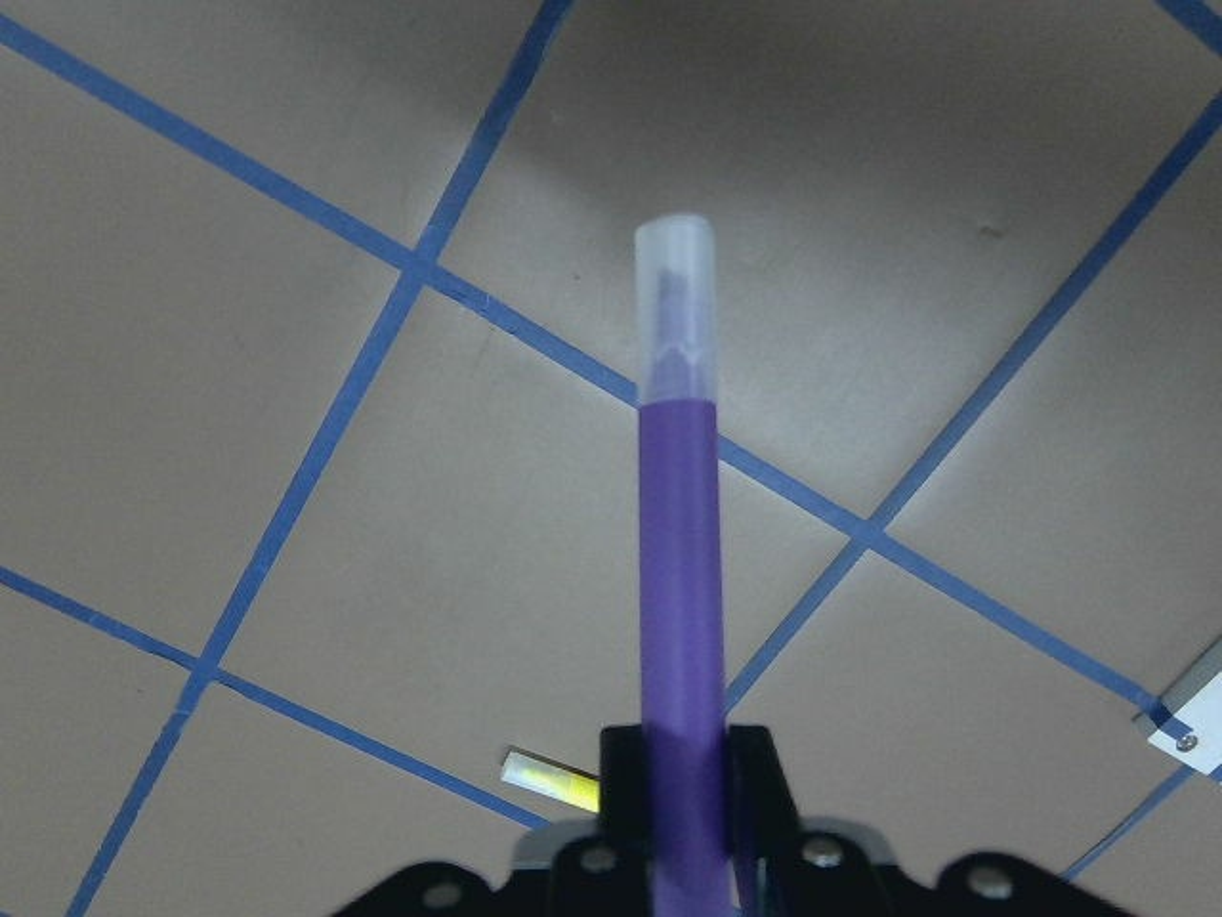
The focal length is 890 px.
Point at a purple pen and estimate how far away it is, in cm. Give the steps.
Pixel: (680, 526)
Endpoints: (640, 567), (718, 565)
Size in pixels = √((718 − 640)² + (567 − 565)²) = 78 px
Physical size ≈ 1.4 cm
Depth = focal length × physical size ÷ size in pixels = 890 × 1.4 ÷ 78 = 16.0 cm
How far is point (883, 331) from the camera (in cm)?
37.9
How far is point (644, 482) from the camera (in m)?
0.168
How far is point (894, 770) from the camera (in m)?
0.477
